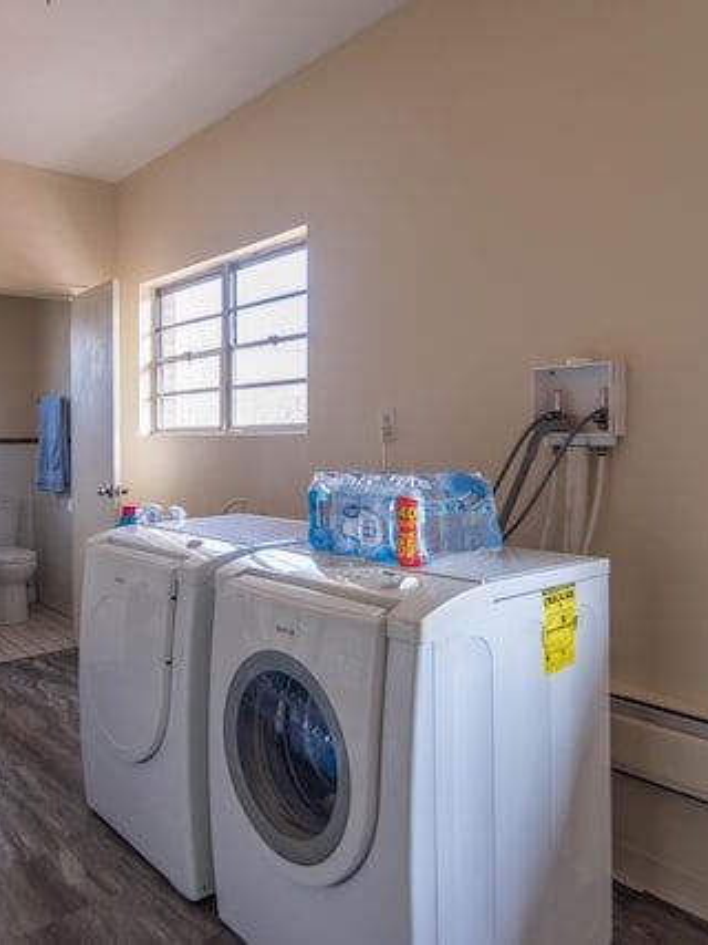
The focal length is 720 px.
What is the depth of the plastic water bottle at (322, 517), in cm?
184.5
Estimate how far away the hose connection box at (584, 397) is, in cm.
186.4
